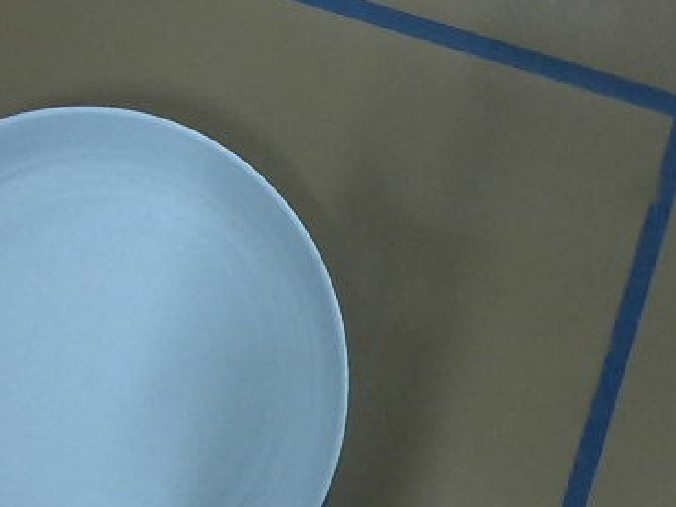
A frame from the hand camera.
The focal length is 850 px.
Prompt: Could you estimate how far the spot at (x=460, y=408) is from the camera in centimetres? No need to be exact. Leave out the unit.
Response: 37

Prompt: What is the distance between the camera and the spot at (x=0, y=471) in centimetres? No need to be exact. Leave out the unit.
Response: 38

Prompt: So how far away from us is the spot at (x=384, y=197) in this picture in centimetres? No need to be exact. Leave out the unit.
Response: 38

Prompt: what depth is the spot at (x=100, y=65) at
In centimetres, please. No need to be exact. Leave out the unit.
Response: 40

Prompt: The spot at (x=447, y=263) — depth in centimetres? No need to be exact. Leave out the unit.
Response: 37

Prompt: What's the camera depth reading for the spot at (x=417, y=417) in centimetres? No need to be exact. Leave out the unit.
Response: 37

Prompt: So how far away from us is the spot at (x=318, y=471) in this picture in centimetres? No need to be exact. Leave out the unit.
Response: 36

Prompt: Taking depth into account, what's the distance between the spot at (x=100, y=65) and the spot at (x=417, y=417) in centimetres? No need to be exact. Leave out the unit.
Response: 22

